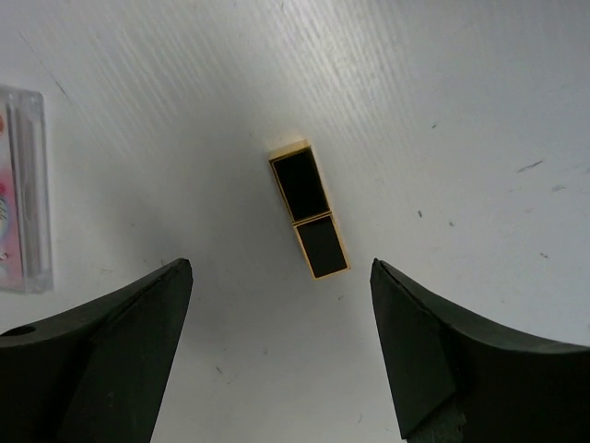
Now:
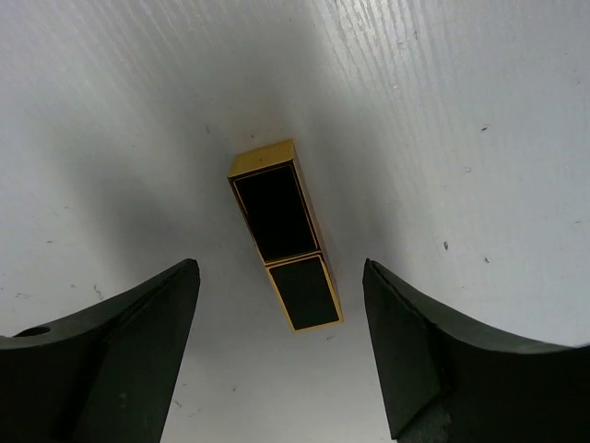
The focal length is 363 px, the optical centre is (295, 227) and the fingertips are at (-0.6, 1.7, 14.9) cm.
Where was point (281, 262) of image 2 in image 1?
[305, 221]
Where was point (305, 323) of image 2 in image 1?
[323, 271]
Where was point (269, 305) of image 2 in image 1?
[294, 258]
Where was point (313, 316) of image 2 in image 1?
[329, 264]
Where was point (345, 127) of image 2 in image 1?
[341, 129]
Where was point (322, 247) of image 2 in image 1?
[331, 209]
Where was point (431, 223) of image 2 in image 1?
[408, 197]
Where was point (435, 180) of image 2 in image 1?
[406, 164]
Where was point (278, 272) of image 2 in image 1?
[303, 229]
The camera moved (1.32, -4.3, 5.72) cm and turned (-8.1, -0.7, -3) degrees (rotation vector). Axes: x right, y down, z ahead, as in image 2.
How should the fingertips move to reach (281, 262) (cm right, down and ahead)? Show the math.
Same point in image 1: (305, 221)
Lens distortion: small
With the camera's turn undone = (305, 221) rotated by (8.1, 0.7, 3) degrees = (311, 170)
Disparity in y = 170 − 262 = -92 px
Pixels from centre = 170 − 227 = -57 px
Depth = (focal length × move down − pixels from centre × move ahead) ÷ disparity = (363 × (-4.3) − (-57) × 5.72) ÷ (-92) = (-1560.9 − (-326.04)) ÷ (-92) = -1234.86 ÷ (-92) = 13.4 cm
Right of the camera = (x − centre x) × depth ÷ focal length = (281 − 295) × 13.4 ÷ 363 = -0.5 cm
Down from the camera = (y − centre y) × depth ÷ focal length = (262 − 227) × 13.4 ÷ 363 = 1.3 cm
Offset = (right, down, depth) − fingertips = (-0.5, 1.3, 13.4) − (-0.6, 1.7, 14.9) = (0.1, -0.4, -1.5) cm
Between the fingers? maybe
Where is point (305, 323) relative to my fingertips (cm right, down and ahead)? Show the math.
Same point in image 1: (323, 271)
Lens distortion: small
With the camera's turn undone = (323, 271) rotated by (8.1, 0.7, 3) degrees = (326, 221)
Disparity in y = 221 − 323 = -102 px
Pixels from centre = 221 − 227 = -6 px
Depth = (focal length × move down − pixels from centre × move ahead) ÷ disparity = (363 × (-4.3) − (-6) × 5.72) ÷ (-102) = (-1560.9 − (-34.32)) ÷ (-102) = -1526.58 ÷ (-102) = 15.0 cm
Right of the camera = (x − centre x) × depth ÷ focal length = (305 − 295) × 15.0 ÷ 363 = 0.4 cm
Down from the camera = (y − centre y) × depth ÷ focal length = (323 − 227) × 15.0 ÷ 363 = 4.0 cm
Offset = (right, down, depth) − fingertips = (0.4, 4.0, 15.0) − (-0.6, 1.7, 14.9) = (1.0, 2.3, 0.1) cm
Between the fingers? maybe
